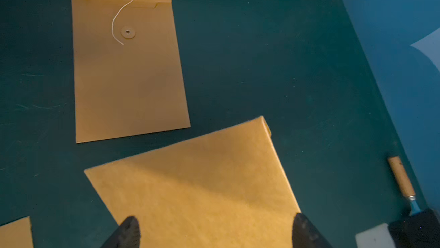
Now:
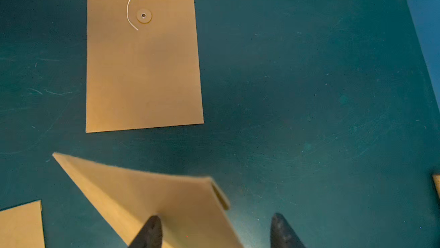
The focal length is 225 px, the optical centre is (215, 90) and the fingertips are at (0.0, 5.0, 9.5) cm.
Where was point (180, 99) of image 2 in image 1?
[167, 107]
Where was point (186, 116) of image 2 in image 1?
[174, 121]
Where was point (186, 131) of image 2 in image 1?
[174, 135]
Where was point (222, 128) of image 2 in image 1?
[207, 130]
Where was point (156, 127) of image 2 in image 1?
[146, 133]
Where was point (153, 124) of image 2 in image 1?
[143, 130]
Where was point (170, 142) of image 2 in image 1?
[159, 146]
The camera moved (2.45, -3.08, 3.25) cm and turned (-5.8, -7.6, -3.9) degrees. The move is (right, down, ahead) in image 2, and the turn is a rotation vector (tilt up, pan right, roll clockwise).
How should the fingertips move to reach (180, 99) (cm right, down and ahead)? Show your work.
Match in image 1: (167, 107)
Lens distortion: small, but non-square pixels can throw off triangulation
Estimated depth ≈ 35.6 cm
Right of the camera = (x - centre x) * depth / focal length = (180 - 215) * 35.6 / 225 = -5.5 cm
Down from the camera = (y - centre y) * depth / focal length = (99 - 90) * 35.6 / 225 = 1.4 cm
Offset = (right, down, depth) - fingertips = (-5.5, 1.4, 35.6) - (0.0, 5.0, 9.5) = (-5.5, -3.6, 26.1) cm
Between the fingers? no
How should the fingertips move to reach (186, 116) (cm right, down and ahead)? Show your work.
Match in image 1: (174, 121)
Lens distortion: small
Corrected for the turn = (174, 121) rotated by (5.8, 7.6, 3.9) degrees = (203, 96)
Disparity in y = 96 - 116 = -20 px
Pixels from centre = 96 - 90 = 6 px
Depth = (focal length * move down - pixels from centre * move ahead) / disparity = (225 * (-3.08) - 6 * 3.25) / (-20) = (-693 - 19.5) / (-20) = -712.5 / (-20) = 35.6 cm
Right of the camera ≈ -4.5 cm
Down from the camera ≈ 3.8 cm
Offset = (right, down, depth) - fingertips = (-4.5, 3.8, 35.6) - (0.0, 5.0, 9.5) = (-4.5, -1.2, 26.1) cm
Between the fingers? no
